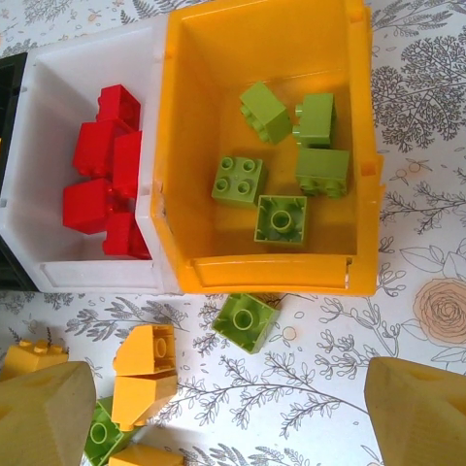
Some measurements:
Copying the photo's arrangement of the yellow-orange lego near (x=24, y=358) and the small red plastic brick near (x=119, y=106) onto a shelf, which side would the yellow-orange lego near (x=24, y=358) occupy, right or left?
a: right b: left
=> b
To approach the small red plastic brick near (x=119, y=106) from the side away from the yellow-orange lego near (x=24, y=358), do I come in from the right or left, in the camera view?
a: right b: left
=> a
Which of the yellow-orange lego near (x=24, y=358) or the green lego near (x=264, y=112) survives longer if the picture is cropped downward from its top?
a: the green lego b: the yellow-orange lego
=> b
